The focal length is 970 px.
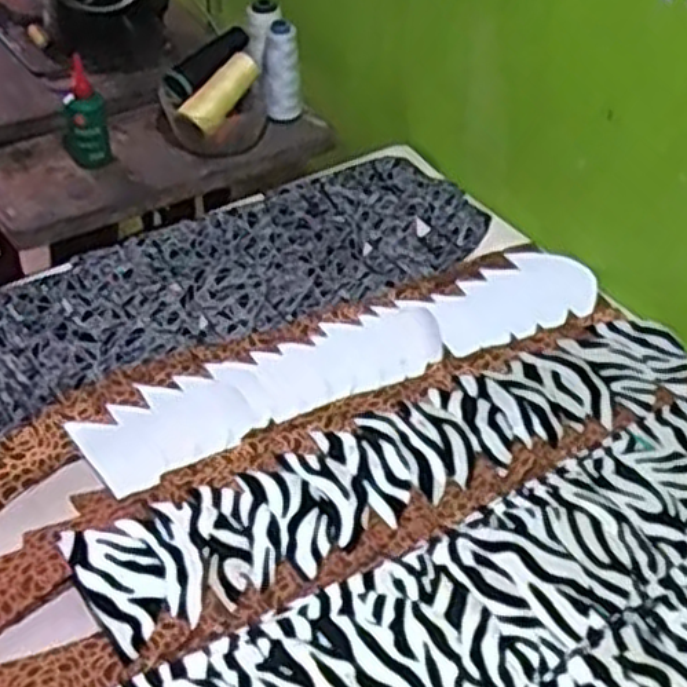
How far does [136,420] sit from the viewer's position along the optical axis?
792mm

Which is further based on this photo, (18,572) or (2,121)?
(2,121)

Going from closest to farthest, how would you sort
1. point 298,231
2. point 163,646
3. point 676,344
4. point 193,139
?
point 163,646
point 676,344
point 298,231
point 193,139

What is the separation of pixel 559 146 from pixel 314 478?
405 millimetres

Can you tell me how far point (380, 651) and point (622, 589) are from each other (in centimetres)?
17.3

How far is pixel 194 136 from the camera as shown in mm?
1125

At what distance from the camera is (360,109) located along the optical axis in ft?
3.757

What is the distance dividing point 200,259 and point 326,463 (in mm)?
278

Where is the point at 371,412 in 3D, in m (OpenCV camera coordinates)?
(0.023, 0.056, 0.795)

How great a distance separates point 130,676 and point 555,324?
1.554 ft

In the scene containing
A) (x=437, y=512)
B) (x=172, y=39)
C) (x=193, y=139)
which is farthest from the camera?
(x=172, y=39)

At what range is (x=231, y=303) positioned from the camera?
0.898 metres

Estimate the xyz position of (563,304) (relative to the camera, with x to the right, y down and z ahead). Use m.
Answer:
(0.205, -0.036, 0.899)

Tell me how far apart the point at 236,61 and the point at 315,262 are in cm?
31.5

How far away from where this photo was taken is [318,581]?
677 millimetres

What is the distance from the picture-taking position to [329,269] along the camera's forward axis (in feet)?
3.075

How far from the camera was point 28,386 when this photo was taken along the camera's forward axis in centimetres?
80.7

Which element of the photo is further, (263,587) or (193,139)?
(193,139)

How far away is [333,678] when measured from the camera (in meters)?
0.618

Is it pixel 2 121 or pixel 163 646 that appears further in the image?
pixel 2 121

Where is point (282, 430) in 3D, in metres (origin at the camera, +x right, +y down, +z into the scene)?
(-0.048, 0.069, 0.778)

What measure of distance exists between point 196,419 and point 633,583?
0.354 m

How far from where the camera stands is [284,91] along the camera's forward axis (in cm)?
113.2
